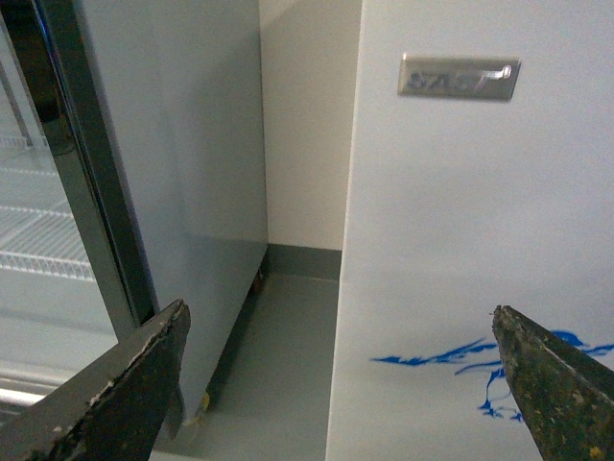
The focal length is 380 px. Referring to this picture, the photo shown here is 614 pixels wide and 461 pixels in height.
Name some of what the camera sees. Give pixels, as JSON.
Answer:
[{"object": "tall grey upright cabinet", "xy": [162, 143]}]

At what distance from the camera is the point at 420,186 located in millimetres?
240

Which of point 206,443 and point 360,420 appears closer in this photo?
point 360,420

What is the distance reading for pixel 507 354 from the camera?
9.4cm

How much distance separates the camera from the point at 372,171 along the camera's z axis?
0.783 ft

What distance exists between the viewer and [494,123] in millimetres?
214

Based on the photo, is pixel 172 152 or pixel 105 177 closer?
pixel 105 177

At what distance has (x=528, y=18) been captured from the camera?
185 millimetres

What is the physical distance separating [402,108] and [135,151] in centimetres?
29.1

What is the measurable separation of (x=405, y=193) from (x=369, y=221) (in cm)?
3.0

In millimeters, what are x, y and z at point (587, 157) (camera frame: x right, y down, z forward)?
(160, -45, 217)

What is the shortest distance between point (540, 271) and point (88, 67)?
1.262ft

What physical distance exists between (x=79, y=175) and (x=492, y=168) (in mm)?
334

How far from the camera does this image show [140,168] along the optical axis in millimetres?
406

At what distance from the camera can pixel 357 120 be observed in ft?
0.73

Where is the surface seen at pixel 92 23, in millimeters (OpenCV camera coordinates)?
(-175, -174, 310)

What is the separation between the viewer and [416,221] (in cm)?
25.3

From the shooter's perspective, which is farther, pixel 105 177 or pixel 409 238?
pixel 105 177
